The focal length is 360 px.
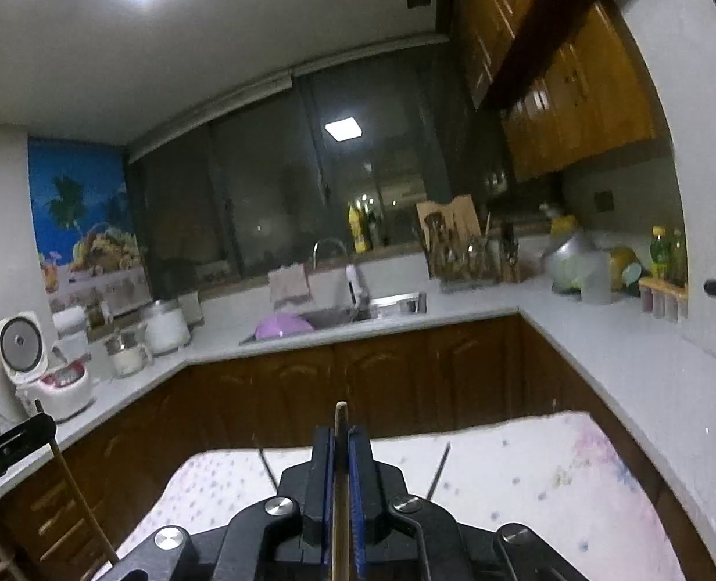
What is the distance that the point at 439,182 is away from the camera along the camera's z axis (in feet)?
6.09

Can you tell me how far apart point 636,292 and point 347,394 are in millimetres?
1157

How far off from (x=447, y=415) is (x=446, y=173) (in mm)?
1251

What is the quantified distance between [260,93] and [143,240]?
4.184ft

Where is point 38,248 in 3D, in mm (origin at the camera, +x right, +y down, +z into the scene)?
(-1666, -306, 1323)

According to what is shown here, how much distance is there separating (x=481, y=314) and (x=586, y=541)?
98.8cm

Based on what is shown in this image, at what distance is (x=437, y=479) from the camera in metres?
0.47

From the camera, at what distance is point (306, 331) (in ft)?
4.93

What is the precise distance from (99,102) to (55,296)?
1.10 meters

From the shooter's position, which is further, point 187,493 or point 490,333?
point 490,333

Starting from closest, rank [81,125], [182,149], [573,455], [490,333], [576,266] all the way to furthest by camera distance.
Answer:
1. [573,455]
2. [576,266]
3. [490,333]
4. [81,125]
5. [182,149]

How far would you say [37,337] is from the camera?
3.446ft

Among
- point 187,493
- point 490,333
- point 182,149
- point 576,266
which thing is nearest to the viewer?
point 187,493

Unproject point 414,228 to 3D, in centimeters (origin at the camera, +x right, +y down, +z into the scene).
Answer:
(30.4, -33.8, 190.0)

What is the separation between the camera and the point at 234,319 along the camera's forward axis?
6.622 ft

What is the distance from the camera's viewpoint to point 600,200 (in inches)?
51.37

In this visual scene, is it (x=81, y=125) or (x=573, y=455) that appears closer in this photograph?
(x=573, y=455)

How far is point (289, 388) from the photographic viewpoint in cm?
140.9

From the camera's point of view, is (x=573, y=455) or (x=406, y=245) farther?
(x=406, y=245)

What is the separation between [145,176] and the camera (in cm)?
216.2

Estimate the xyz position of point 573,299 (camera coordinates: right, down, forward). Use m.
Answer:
(0.753, 0.007, 1.093)

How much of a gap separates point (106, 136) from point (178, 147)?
1.758ft

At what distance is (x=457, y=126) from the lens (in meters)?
1.80
